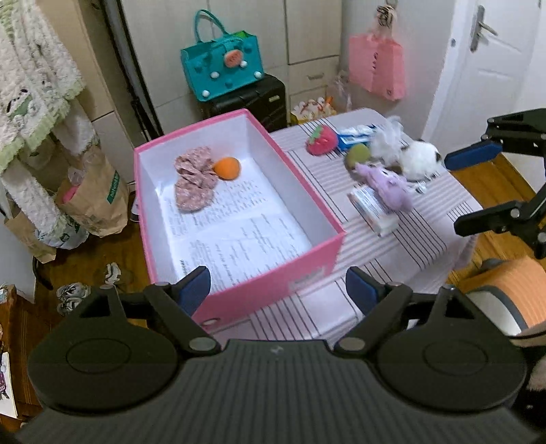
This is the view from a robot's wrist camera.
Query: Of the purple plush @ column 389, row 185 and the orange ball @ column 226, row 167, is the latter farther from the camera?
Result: yes
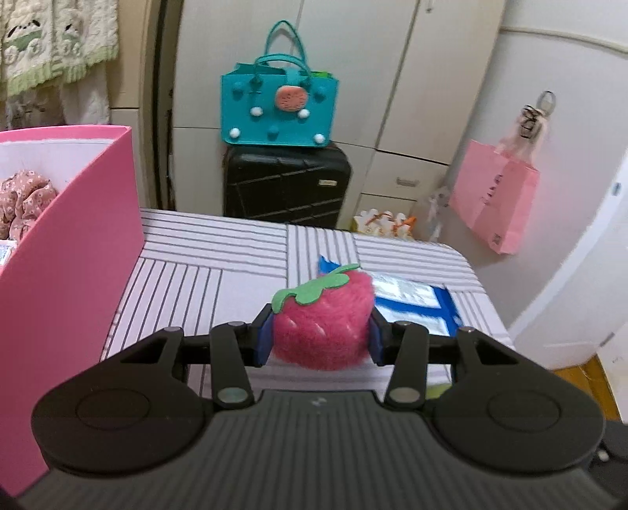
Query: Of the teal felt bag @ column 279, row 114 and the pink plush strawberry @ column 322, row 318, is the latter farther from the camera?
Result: no
